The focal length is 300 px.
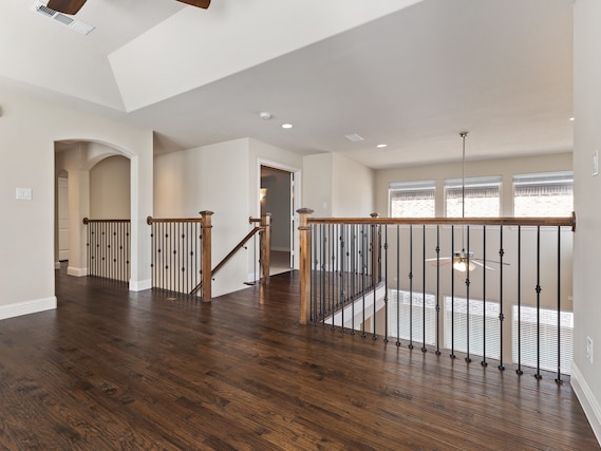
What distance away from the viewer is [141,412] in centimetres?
165

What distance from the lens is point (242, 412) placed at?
5.43 ft

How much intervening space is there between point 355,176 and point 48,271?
5752mm

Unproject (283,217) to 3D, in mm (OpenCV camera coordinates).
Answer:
(-589, -302, 10561)

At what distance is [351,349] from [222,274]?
11.1 feet

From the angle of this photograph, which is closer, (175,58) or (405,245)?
(175,58)

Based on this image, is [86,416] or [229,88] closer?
[86,416]

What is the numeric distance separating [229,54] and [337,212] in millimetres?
4033

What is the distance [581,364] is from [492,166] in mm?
5877

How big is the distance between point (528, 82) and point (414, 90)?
109cm

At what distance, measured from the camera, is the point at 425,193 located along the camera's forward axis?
24.3ft

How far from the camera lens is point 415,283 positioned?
7.50 metres

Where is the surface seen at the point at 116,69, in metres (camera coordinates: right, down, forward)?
(-2.13, -1.81, 3.48)

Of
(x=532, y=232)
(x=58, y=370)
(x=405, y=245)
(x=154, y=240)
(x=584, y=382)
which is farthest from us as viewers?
(x=405, y=245)

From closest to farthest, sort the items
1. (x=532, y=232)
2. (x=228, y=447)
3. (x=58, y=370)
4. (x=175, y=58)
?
(x=228, y=447), (x=58, y=370), (x=175, y=58), (x=532, y=232)

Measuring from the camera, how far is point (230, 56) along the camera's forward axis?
2.72m

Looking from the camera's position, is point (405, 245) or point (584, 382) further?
point (405, 245)

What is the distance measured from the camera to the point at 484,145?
5.36 meters

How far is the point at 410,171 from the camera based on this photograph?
7571 millimetres

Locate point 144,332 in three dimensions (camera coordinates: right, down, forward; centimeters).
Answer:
(-148, 101, 286)

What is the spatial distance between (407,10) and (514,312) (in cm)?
727

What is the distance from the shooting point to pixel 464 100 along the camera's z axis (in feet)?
11.3

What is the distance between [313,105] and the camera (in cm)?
358
